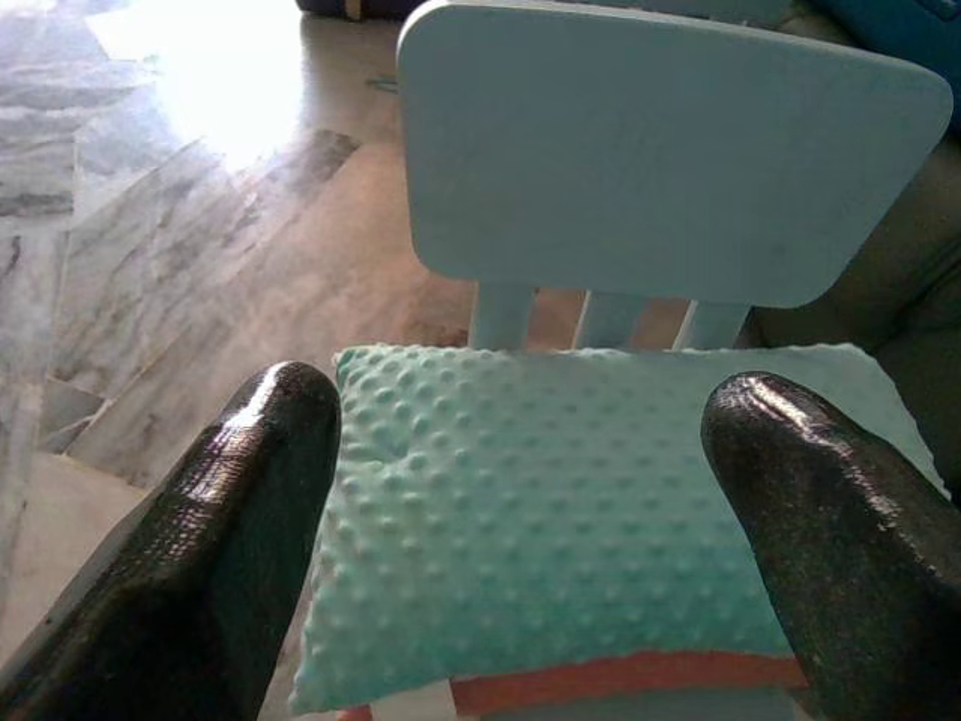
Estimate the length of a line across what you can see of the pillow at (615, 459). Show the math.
Real span ≈ 21.9 cm
Opposite edges: (615, 350), (617, 657)
Apparent span = √((617 − 615)² + (657 − 350)²) = 307 px
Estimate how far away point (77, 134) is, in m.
1.29
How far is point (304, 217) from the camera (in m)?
1.22
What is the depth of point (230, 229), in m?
1.17
